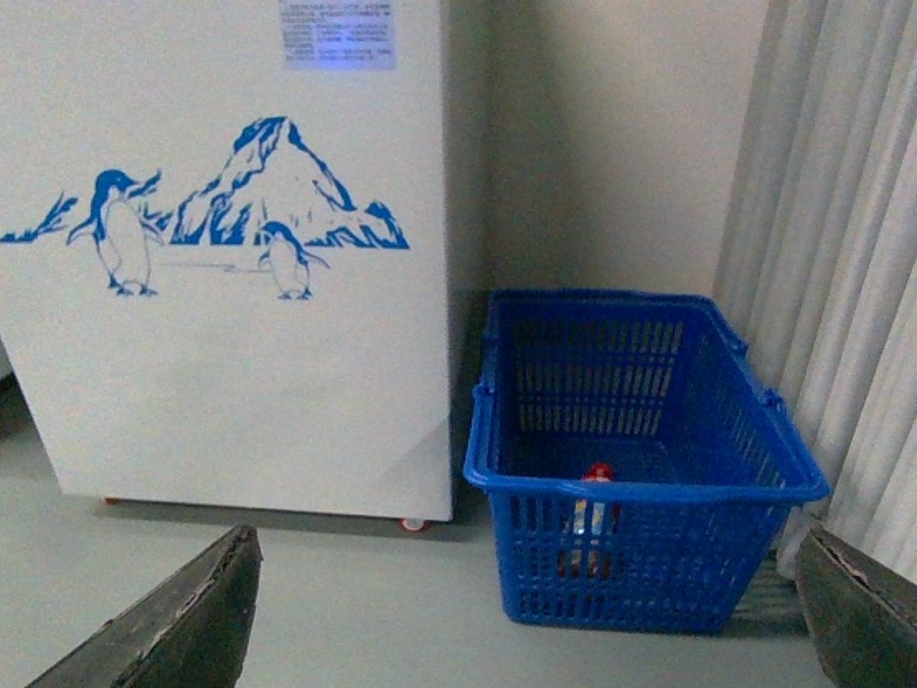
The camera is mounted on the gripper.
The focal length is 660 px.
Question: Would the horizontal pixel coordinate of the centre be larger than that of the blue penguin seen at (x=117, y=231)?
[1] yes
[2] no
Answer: 1

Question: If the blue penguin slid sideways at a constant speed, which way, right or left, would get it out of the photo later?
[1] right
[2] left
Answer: 1

